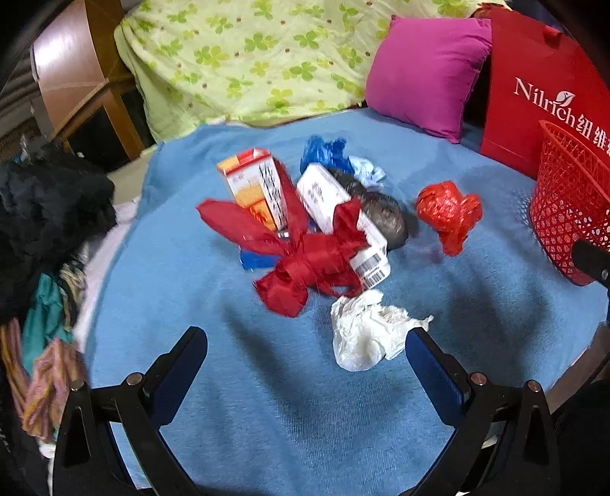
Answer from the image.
[request] In the actual world, the surface at (284, 75) is how far from the blue wrapper at (324, 153)?
[reply] 0.687 metres
[request] ok so the blue blanket at (267, 382) and the white box at (323, 196), which one is further away from the camera in this shot
[reply] The white box
[request] How much distance separates the camera from the crumpled white tissue at (366, 332)?
[reply] 0.148 metres
[request] Which is farther away in this picture, the red plastic bag at (448, 214) or the blue wrapper at (324, 153)?
[reply] The blue wrapper
[request] In terms of distance to the camera, which is greater: the red ribbon bow at (305, 260) or the surface at (409, 156)?
[reply] The surface at (409, 156)
[request] Camera-wise, the surface at (251, 65) or the orange-white box at (256, 187), which is closer?
[reply] The orange-white box at (256, 187)
[request] Length of the straight line joining the crumpled white tissue at (366, 332) and the surface at (251, 65)?
[reply] 0.954 metres
[request] From the camera, how far is the dark bag at (381, 214)?
[reply] 0.199 metres
